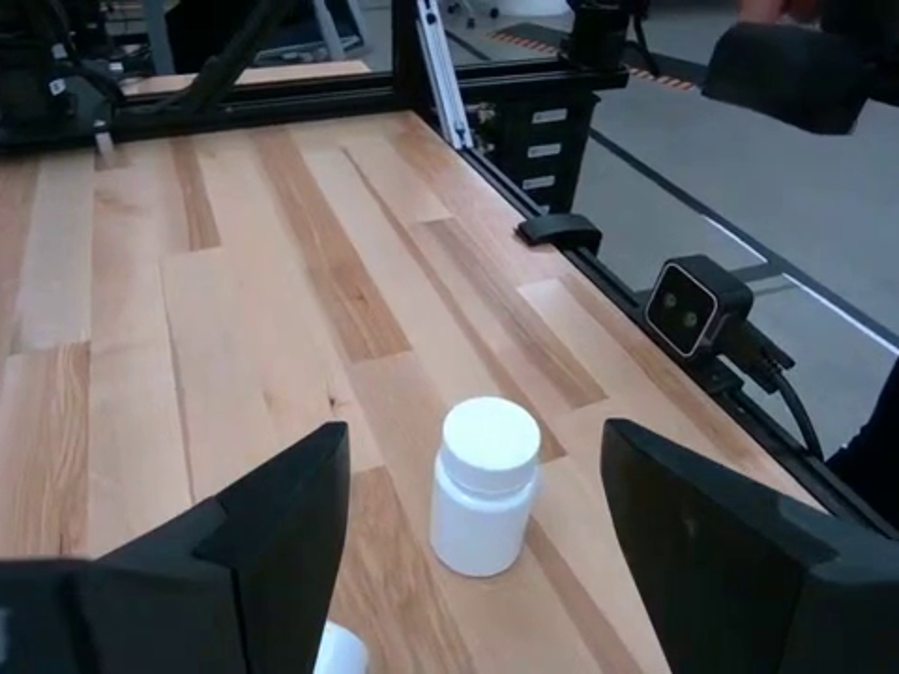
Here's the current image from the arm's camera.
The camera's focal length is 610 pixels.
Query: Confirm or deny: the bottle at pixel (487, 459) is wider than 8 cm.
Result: no
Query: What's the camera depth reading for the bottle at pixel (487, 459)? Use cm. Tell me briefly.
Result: Roughly 21.2 cm.
